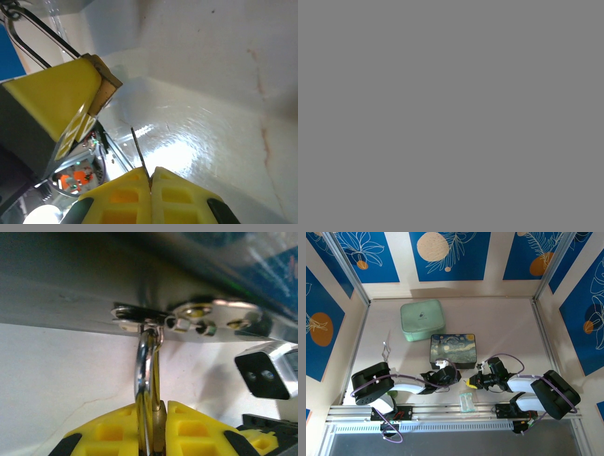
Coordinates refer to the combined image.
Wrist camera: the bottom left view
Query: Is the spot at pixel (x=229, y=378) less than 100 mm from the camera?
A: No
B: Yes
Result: A
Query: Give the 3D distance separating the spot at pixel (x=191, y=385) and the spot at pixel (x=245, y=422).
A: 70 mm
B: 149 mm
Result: A
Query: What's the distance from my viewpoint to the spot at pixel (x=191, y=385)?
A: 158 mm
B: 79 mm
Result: A
